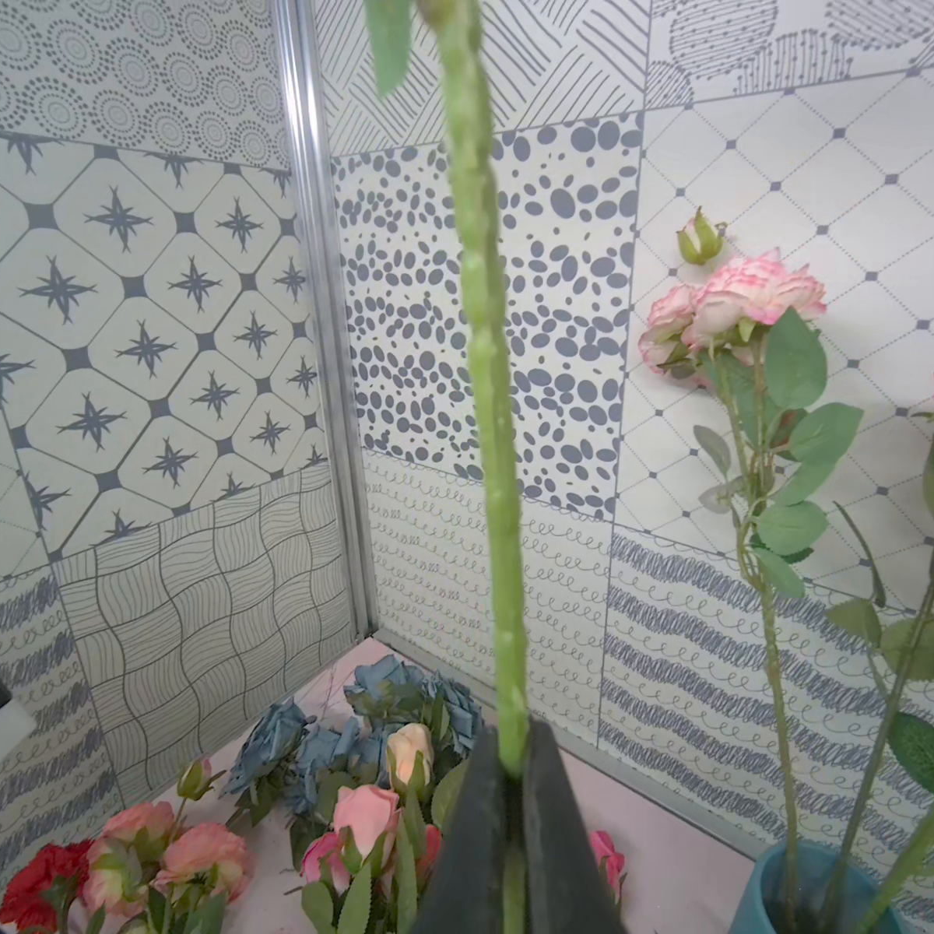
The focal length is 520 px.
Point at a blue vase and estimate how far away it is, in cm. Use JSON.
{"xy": [815, 858], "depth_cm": 28.5}
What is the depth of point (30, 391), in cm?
44.8
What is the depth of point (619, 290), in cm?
46.1
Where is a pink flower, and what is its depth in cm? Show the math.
Position in the image: (208, 854)
Endpoints: (165, 852), (247, 865)
Size in pixels = √((247 − 165)² + (865 − 852)²) = 83 px
True size ≈ 6.6 cm
Depth = focal length × true size / size in pixels = 520 × 6.6 / 83 = 41.3 cm
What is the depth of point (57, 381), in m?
0.461
